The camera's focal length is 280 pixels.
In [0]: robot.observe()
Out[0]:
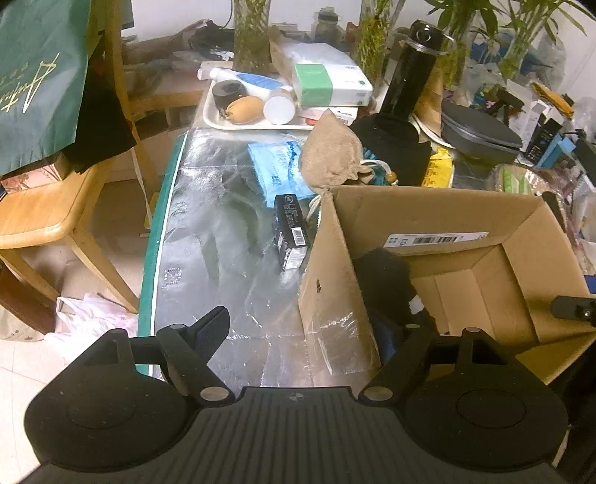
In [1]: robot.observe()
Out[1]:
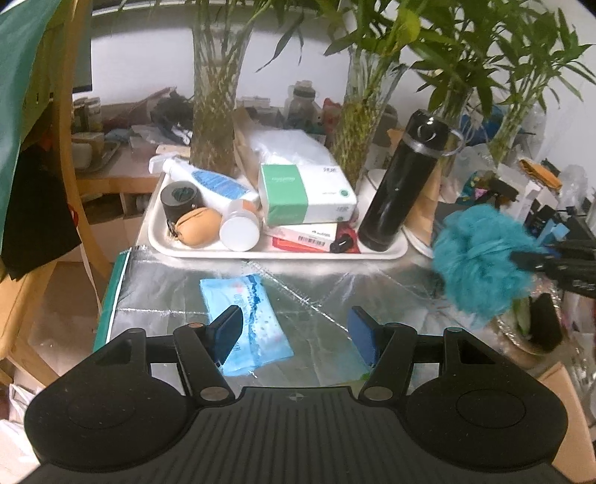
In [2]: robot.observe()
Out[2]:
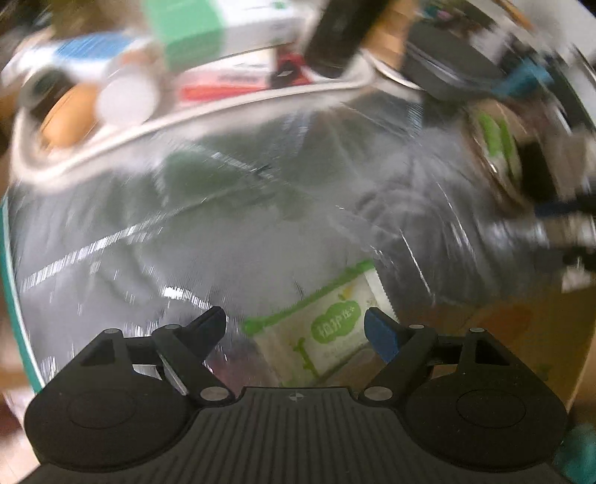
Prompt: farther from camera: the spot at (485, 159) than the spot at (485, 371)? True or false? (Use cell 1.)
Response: true

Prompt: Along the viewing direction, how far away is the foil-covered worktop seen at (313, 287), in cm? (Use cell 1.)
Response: 38.4 centimetres

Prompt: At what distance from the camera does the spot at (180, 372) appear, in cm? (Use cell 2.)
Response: 6.7 centimetres

